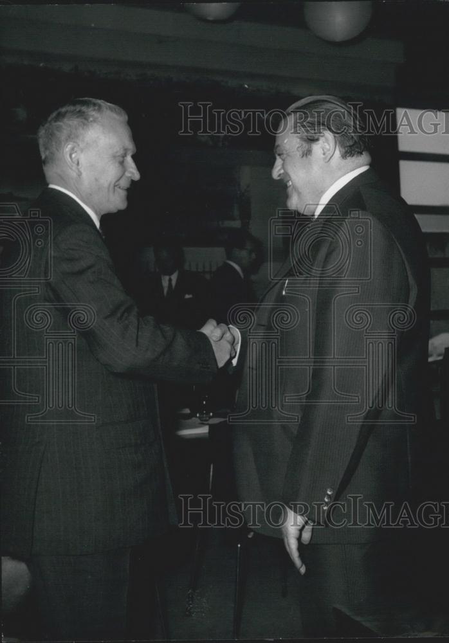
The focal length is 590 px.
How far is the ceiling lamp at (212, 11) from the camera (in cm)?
243.4
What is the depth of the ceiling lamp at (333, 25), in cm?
246.9
